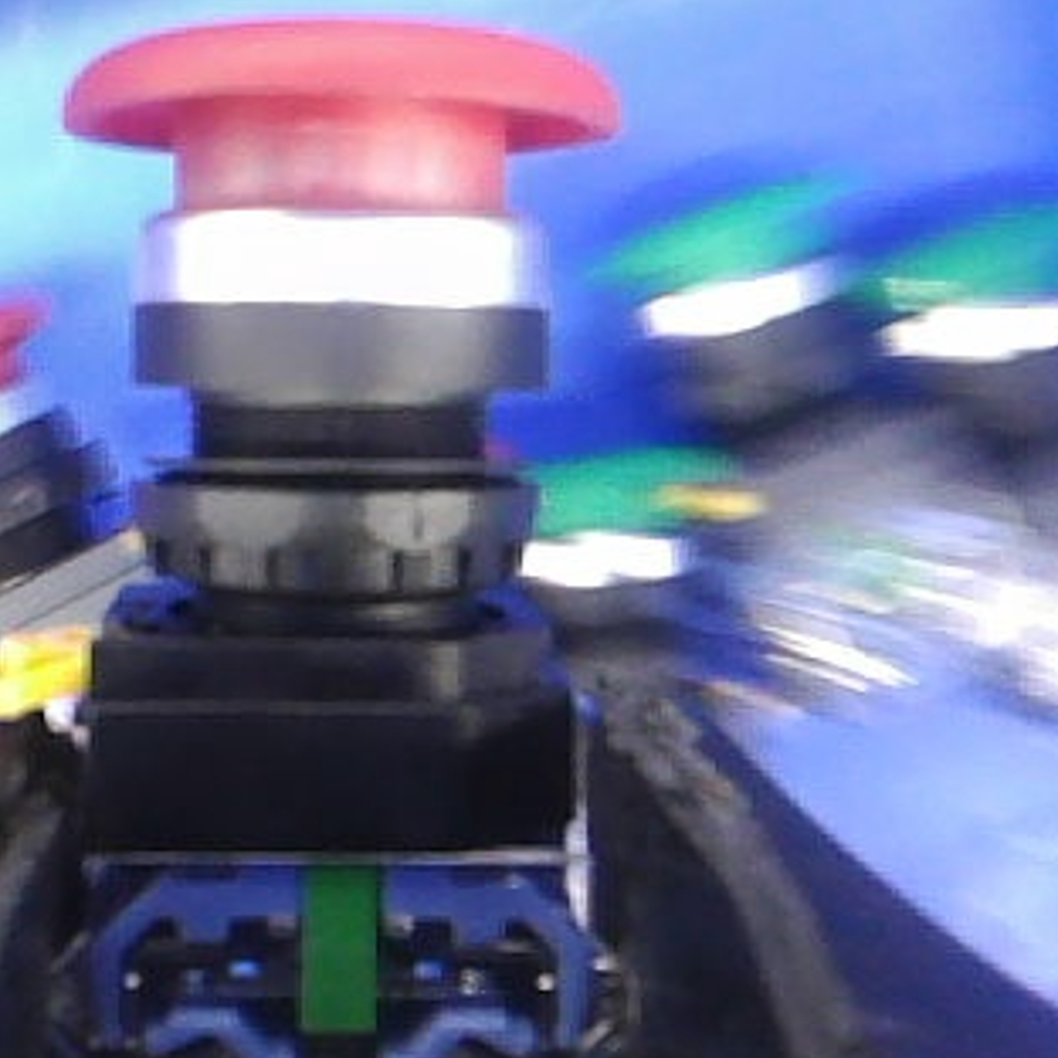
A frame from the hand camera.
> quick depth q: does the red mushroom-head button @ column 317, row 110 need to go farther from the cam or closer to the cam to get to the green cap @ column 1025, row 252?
farther
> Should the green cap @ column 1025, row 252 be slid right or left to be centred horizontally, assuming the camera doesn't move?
left
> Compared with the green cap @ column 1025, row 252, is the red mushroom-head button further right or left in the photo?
left
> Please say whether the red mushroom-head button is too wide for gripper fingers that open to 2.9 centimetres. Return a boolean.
false
